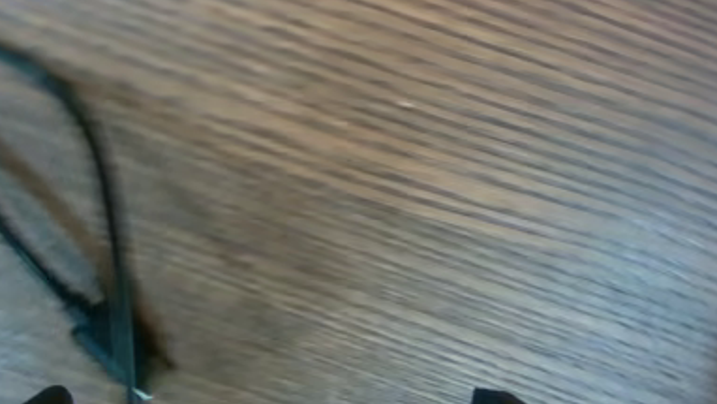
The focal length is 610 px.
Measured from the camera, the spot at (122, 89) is 12 centimetres away.
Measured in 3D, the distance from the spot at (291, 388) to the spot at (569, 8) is 10 centimetres.
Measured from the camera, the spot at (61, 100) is 11 centimetres away.
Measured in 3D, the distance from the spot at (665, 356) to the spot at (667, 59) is 6 centimetres.
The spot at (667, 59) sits 13 centimetres from the camera.
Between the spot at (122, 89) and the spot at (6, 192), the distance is 3 centimetres.
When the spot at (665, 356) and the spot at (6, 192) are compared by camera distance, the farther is the spot at (665, 356).
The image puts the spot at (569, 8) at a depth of 12 centimetres.
